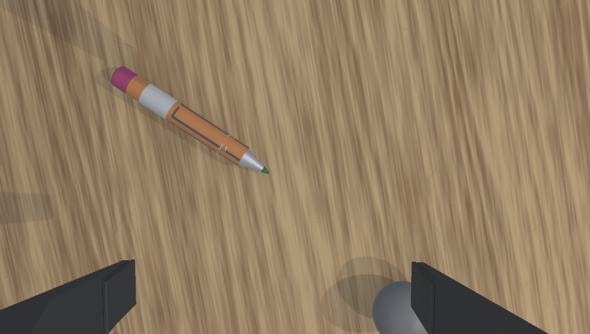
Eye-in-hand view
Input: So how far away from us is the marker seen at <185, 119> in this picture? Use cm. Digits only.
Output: 30.6
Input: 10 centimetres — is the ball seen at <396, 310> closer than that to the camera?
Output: no
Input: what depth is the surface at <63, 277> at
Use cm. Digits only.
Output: 33.1
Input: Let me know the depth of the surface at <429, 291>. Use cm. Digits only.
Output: 12.6
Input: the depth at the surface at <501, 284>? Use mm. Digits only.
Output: 332
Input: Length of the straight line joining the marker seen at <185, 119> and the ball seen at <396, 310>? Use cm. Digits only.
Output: 19.9
